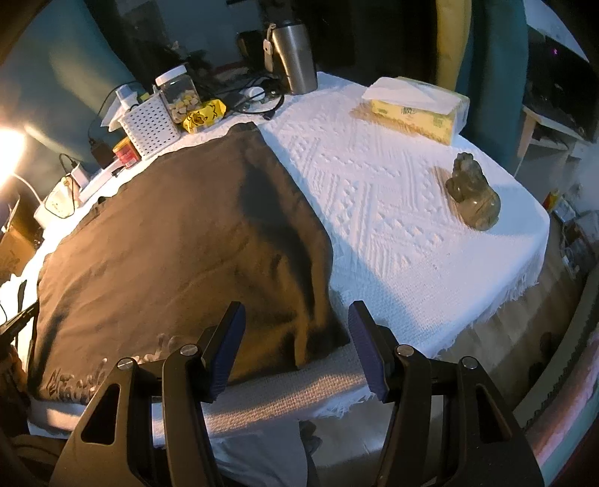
### How much extra distance from the camera does the red tin at (125,151) have compared with point (437,126)? A rough figure will do.
148 millimeters

### How far away from the viewer does the greenish figurine at (473,197) sit? A rough figure will do.
146 millimeters

### Is the steel tumbler at (293,57) or is the yellow tissue box at (419,106) the farther one from the camera?
the steel tumbler

